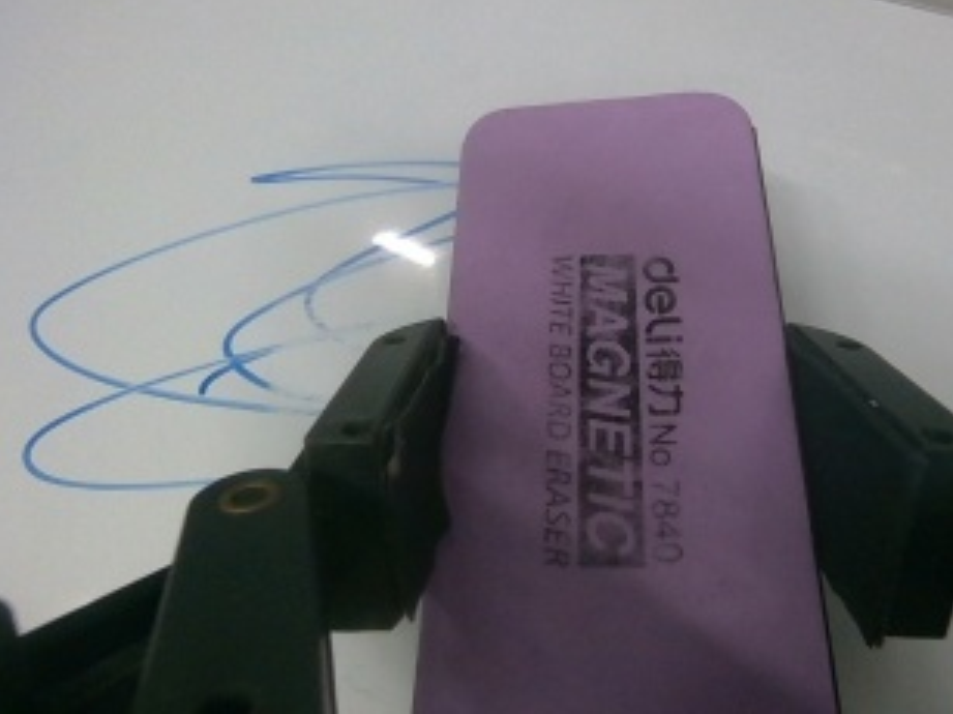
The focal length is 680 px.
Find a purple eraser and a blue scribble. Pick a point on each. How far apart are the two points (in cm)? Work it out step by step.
Purple eraser: at (622, 597), depth ≈ 7.5 cm
Blue scribble: at (389, 178), depth ≈ 15.3 cm
Gap in the image plane ≈ 7.9 cm
Depth gap = 15.3 - 7.5 = 7.8 cm
Distance = √(gap in the image plane² + depth gap²) = √(7.9² + 7.8²) = 11.1 cm
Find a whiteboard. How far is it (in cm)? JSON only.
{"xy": [169, 131], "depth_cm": 16.8}
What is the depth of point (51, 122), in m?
0.174
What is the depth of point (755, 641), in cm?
7.2
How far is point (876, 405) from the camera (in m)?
0.072
